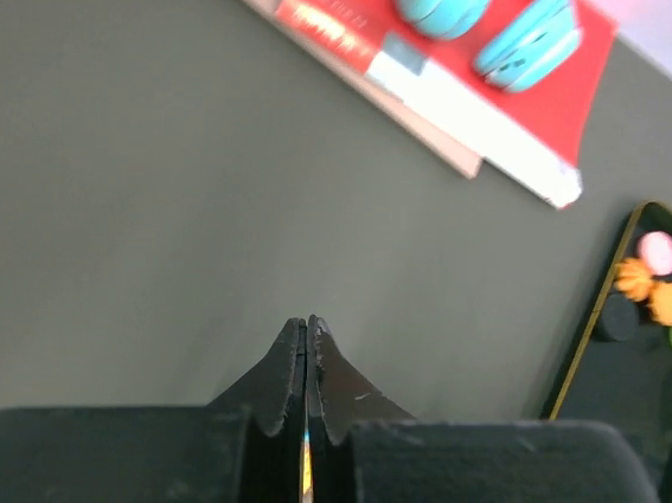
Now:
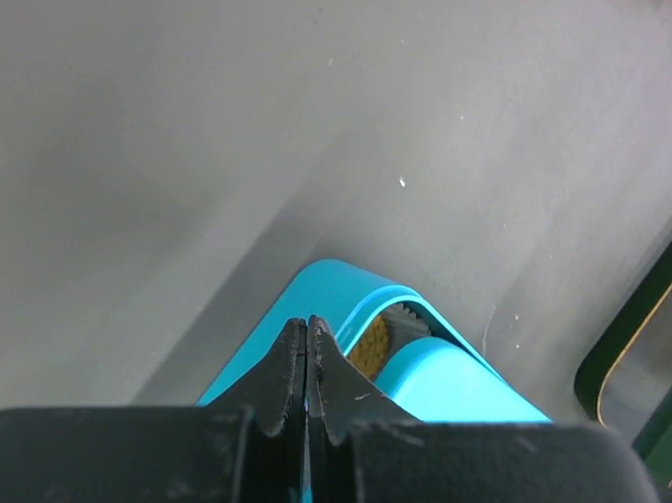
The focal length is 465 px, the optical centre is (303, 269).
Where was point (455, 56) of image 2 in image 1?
[316, 263]
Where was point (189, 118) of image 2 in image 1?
[150, 349]
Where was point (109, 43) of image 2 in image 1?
[102, 323]
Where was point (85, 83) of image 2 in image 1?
[92, 346]
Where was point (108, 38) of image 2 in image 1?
[101, 321]
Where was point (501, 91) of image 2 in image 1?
[359, 272]
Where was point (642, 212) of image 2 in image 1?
[531, 314]
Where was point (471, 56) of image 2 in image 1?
[327, 259]
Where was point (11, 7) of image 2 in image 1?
[54, 322]
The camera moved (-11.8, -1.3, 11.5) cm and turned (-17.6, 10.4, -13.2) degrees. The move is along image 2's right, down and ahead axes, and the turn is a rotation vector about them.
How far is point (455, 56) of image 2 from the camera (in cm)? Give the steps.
In image 1: (316, 263)
Lens distortion: small
Without the rotation = (316, 263) rotated by (17.6, -10.4, 13.2) degrees = (248, 108)
Disparity in x = 248 − 455 = -207 px
Pixels from centre = 248 − 303 = -55 px
Depth = (focal length × move right − pixels from centre × move ahead) ÷ disparity = (465 × (-11.8) − (-55) × 11.5) ÷ (-207) = (-5487 − (-632.5)) ÷ (-207) = -4854.5 ÷ (-207) = 23.5 cm
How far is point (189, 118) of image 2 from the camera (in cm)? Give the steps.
In image 1: (150, 349)
Lens distortion: small
Without the rotation = (150, 349) rotated by (17.6, -10.4, 13.2) degrees = (49, 155)
Disparity in x = 49 − 189 = -140 px
Pixels from centre = 49 − 303 = -254 px
Depth = (focal length × move right − pixels from centre × move ahead) ÷ disparity = (465 × (-11.8) − (-254) × 11.5) ÷ (-140) = (-5487 − (-2921)) ÷ (-140) = -2566 ÷ (-140) = 18.3 cm
